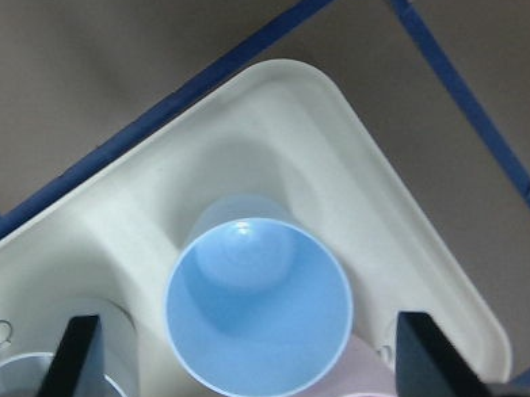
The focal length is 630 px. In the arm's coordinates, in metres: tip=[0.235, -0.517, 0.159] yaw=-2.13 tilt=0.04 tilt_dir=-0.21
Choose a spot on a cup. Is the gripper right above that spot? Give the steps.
Cup: pixel (256, 294)
Going straight down, the gripper lands at: (231, 214)
Gap right in the picture ≈ 0.013 m
Gap up in the picture ≈ -0.052 m
Picture right, in the arm's axes = (cos(yaw), sin(yaw)) = (cos(-2.13), sin(-2.13)) = (-0.531, -0.848)
Picture up, in the arm's axes = (-sin(yaw), cos(yaw)) = (0.848, -0.531)
Move = gap right * picture right + gap up * picture up = 0.013 * (-0.531, -0.848) + (-0.052) * (0.848, -0.531) = (-0.051, 0.017) m
New position = tip + move = (0.235, -0.517) + (-0.051, 0.017) = (0.184, -0.500) m
Length of the move = sqrt((-0.051)^2 + 0.017^2) = 0.054 m
Lined up (within 0.02 m)? 0.054 >= 0.02, so no
